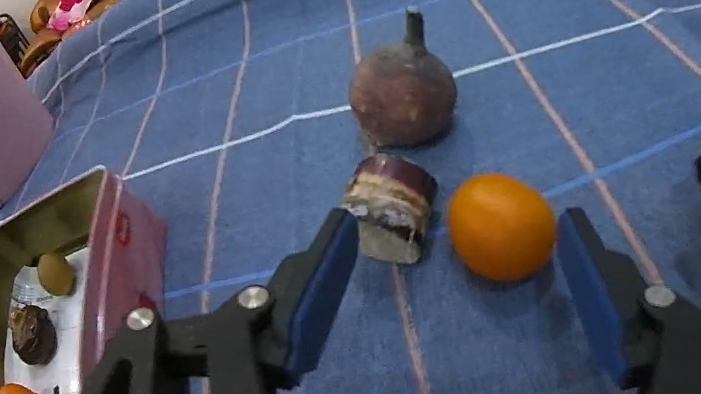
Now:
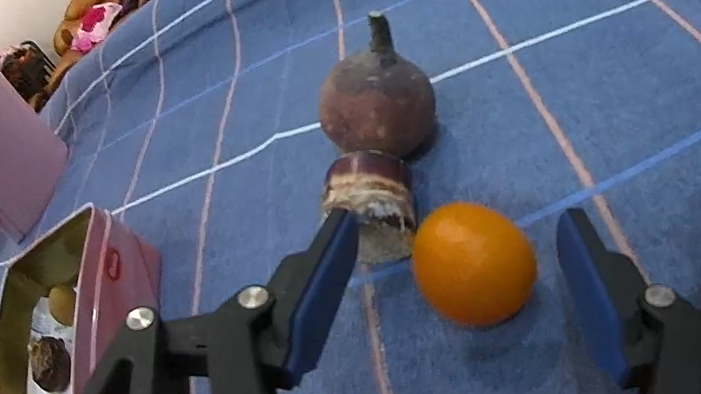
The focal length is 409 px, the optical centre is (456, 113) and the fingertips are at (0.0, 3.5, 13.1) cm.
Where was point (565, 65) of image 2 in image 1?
[567, 73]
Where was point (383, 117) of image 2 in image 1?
[416, 101]
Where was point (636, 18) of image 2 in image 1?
[628, 37]
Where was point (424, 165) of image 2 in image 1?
[441, 149]
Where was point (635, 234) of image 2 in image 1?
[632, 212]
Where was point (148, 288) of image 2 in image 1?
[154, 259]
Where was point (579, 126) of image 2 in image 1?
[581, 123]
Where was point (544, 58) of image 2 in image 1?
[548, 65]
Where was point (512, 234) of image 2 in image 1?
[537, 201]
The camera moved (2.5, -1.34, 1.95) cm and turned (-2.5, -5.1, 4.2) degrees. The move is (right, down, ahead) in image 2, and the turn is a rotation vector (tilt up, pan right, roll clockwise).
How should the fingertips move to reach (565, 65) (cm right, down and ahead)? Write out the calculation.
Match in image 1: (567, 73)
Lens distortion: small
With the camera's turn undone = (567, 73) rotated by (2.5, 5.1, -4.2) degrees = (604, 44)
Shift in x = 604 - 565 = 39 px
Pixels from centre = 604 - 456 = 148 px
Depth = (focal length * move right - pixels from centre * move ahead) / shift = (409 * 2.5 - 148 * 1.95) / 39 = (1022.5 - 288.6) / 39 = 733.9 / 39 = 18.8 cm
Right of the camera: about 5.1 cm
Down from the camera: about -2.3 cm
From the fingertips = (right, down, depth) - fingertips = (5.1, -2.3, 18.8) - (0.0, 3.5, 13.1) = (5.1, -5.8, 5.7) cm
Would closing now pinch that exact spot? no
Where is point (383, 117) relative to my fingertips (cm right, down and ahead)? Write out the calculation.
Match in image 1: (416, 101)
Lens distortion: small
With the camera's turn undone = (416, 101) rotated by (2.5, 5.1, -4.2) degrees = (451, 85)
Shift in x = 451 - 383 = 68 px
Pixels from centre = 451 - 456 = -5 px
Depth = (focal length * move right - pixels from centre * move ahead) / shift = (409 * 2.5 - (-5) * 1.95) / 68 = (1022.5 - (-9.75)) / 68 = 1032.25 / 68 = 15.2 cm
Right of the camera = (x - centre x) * depth / focal length = (383 - 456) * 15.2 / 409 = -2.7 cm
Down from the camera = (y - centre y) * depth / focal length = (117 - 113) * 15.2 / 409 = 0.1 cm
From the fingertips = (right, down, depth) - fingertips = (-2.7, 0.1, 15.2) - (0.0, 3.5, 13.1) = (-2.7, -3.4, 2.1) cm
Would closing now pinch that exact spot? no
